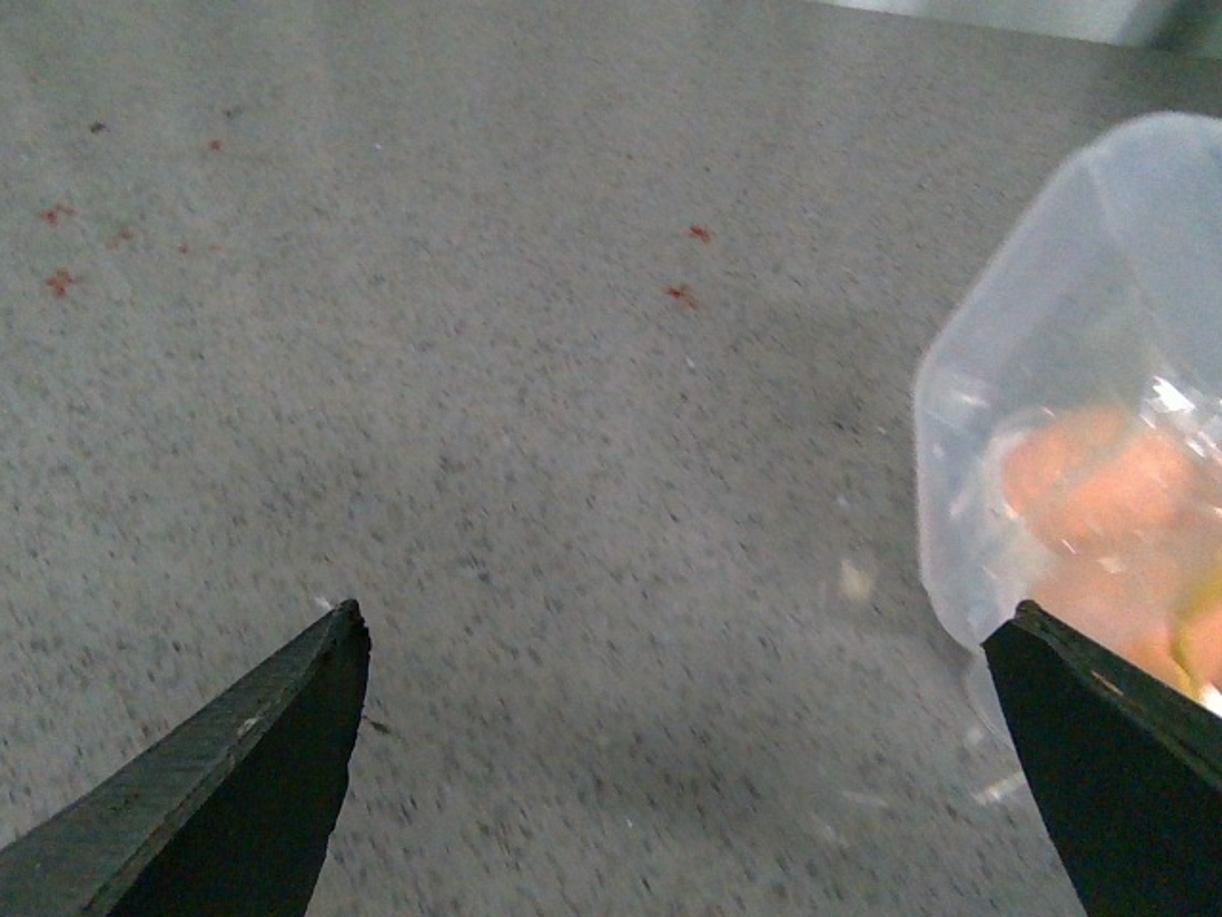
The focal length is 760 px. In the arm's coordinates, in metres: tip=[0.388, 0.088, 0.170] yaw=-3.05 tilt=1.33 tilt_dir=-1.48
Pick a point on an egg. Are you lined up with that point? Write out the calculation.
Egg: at (1114, 497)
Going straight down, the gripper lands at: (637, 903)
Error right in the picture ≈ 0.121 m
Error up in the picture ≈ 0.076 m
Picture right, in the arm's axes = (cos(yaw), sin(yaw)) = (cos(-3.05), sin(-3.05)) = (-0.996, -0.091)
Picture up, in the arm's axes = (-sin(yaw), cos(yaw)) = (0.091, -0.996)
Move = error right × picture right + error up × picture up = 0.121 × (-0.996, -0.091) + 0.076 × (0.091, -0.996) = (-0.114, -0.087) m
New position = tip + move = (0.388, 0.088) + (-0.114, -0.087) = (0.274, 0.001) m
Distance to move = √((-0.114)² + (-0.087)²) = 0.143 m
Lined up (within 0.02 m)? 0.143 ≥ 0.02, so no
